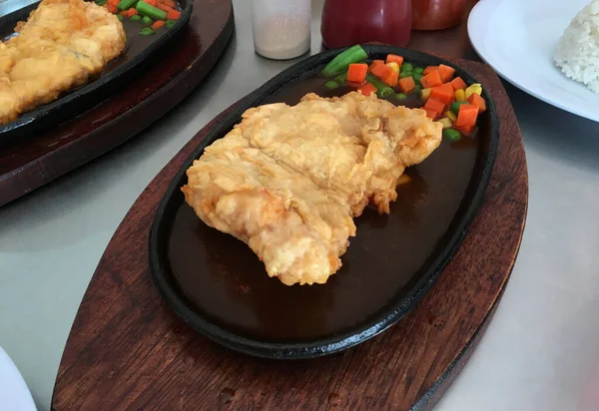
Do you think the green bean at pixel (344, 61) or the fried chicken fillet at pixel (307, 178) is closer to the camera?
The fried chicken fillet is closer.
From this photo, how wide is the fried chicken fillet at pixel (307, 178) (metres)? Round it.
0.10 m
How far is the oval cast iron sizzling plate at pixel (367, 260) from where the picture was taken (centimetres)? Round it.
46 cm.
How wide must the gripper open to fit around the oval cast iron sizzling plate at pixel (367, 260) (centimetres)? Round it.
I'd estimate 15 cm.
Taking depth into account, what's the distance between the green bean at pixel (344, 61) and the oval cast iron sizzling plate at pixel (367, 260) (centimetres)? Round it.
It comes to 19 cm.
